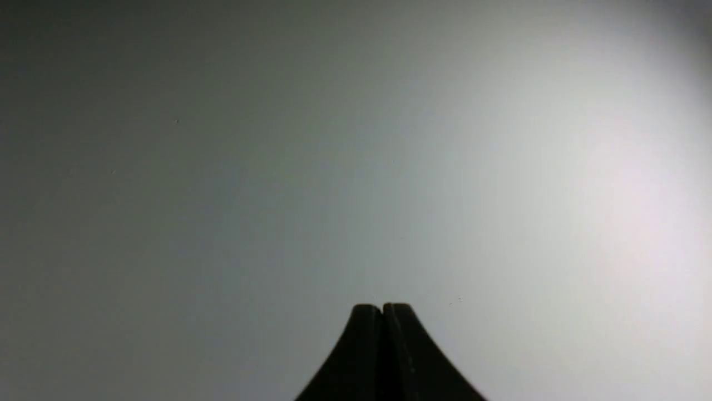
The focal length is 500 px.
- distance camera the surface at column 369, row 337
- roughly 9.6 cm
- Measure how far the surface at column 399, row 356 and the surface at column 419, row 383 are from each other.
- roughly 1.0 cm
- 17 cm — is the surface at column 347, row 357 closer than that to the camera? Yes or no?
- yes
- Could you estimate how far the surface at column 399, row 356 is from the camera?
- roughly 9.0 cm
